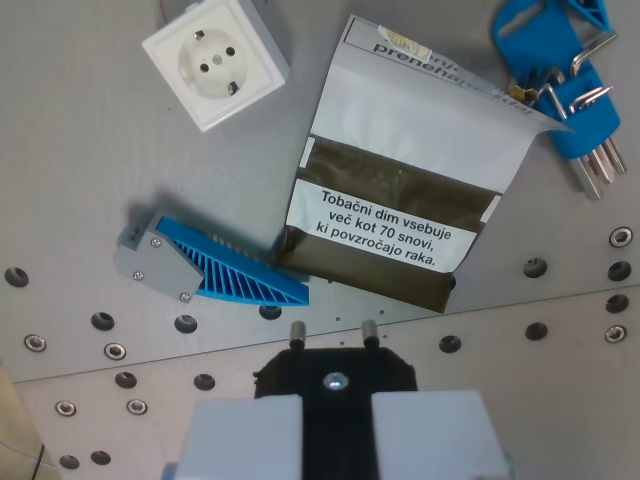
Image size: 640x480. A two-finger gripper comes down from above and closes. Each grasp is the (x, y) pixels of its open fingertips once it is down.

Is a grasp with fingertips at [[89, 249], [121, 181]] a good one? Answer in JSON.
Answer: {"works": false, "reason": "misses"}

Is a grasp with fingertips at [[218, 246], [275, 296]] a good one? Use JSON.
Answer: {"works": false, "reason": "finger_hits_object"}

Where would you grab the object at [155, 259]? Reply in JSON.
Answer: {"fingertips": [[199, 298], [234, 235]]}

